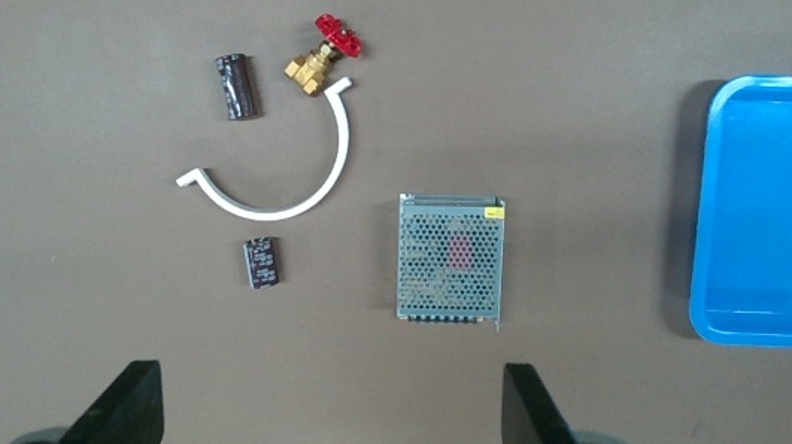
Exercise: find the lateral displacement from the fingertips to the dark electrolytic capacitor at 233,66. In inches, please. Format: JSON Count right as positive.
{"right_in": -4.8}
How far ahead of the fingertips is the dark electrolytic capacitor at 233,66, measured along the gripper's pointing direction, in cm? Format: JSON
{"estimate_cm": 40.8}
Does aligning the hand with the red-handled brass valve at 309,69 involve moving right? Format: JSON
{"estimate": false}
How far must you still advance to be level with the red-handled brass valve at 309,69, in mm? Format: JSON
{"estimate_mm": 403}
